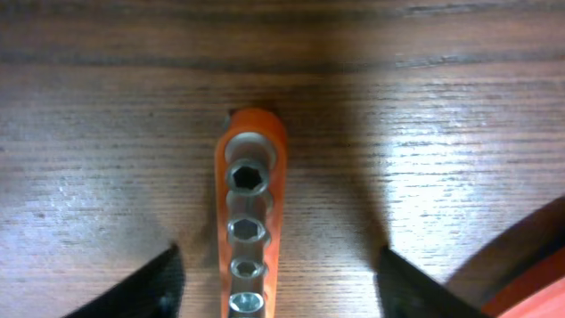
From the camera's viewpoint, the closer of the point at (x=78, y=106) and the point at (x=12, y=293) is the point at (x=78, y=106).
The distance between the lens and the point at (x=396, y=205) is 0.085 m.
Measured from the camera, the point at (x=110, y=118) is 0.071 m away.
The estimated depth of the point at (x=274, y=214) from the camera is 0.075 m.
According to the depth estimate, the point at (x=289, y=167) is 0.079 m from the camera.
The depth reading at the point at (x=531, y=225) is 0.089 m.
